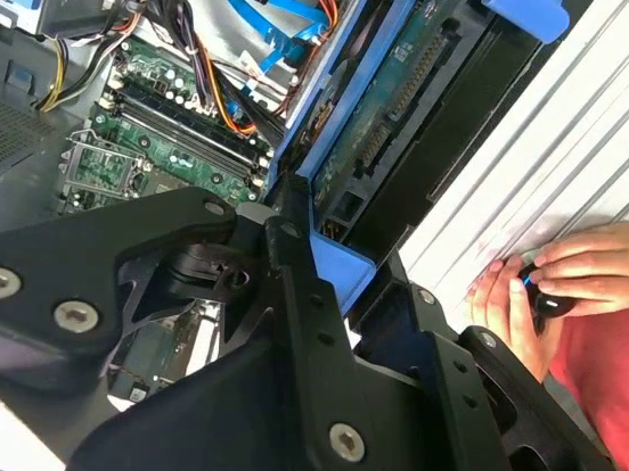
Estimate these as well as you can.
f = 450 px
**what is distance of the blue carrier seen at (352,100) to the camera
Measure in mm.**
140 millimeters

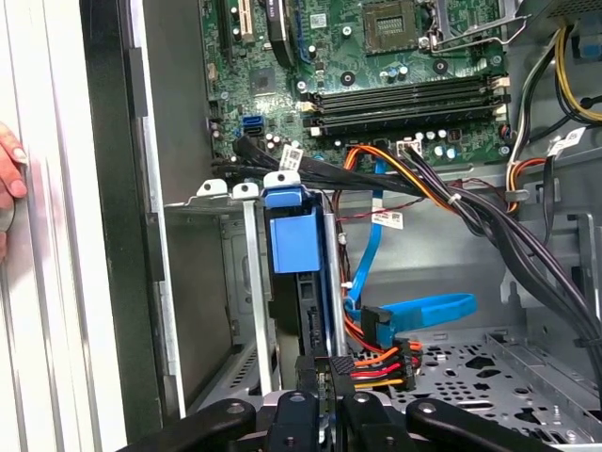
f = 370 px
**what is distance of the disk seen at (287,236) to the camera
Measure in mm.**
176 millimeters

